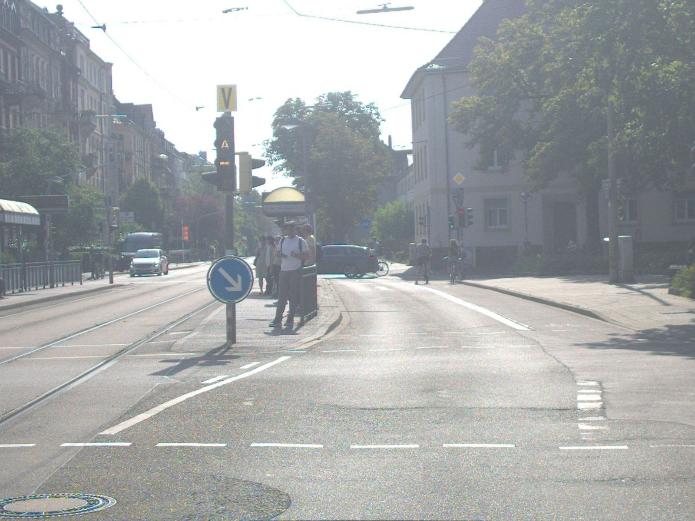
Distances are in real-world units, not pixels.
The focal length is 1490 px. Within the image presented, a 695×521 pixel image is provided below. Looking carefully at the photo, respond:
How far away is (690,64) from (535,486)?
2328cm

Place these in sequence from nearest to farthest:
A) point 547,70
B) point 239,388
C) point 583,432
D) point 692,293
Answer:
point 583,432 → point 239,388 → point 692,293 → point 547,70

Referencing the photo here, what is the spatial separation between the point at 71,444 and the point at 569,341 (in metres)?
12.3

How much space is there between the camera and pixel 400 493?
870 centimetres

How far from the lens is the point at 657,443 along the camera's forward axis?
11031 mm

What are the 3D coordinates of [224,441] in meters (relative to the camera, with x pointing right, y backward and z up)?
(-0.93, -11.23, -1.36)

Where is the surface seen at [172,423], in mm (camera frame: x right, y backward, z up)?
(-1453, -12372, -1340)

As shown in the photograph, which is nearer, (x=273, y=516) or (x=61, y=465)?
(x=273, y=516)

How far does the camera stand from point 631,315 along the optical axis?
2872 cm

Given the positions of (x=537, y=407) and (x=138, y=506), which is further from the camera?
(x=537, y=407)

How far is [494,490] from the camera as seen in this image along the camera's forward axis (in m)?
8.87

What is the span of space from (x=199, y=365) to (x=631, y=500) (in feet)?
33.1

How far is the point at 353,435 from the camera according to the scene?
11661 millimetres

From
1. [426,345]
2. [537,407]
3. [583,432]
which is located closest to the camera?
[583,432]

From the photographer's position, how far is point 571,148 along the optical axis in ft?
185

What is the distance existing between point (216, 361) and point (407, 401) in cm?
554

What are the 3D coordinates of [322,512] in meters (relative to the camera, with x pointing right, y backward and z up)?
(-0.14, -8.13, -1.37)

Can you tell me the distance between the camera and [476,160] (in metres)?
76.6

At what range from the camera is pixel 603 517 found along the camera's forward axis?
8.12 metres

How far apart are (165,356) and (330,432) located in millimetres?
8668

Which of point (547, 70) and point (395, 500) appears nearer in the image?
point (395, 500)

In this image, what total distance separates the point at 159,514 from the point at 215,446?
270cm

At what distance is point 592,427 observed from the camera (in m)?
12.0
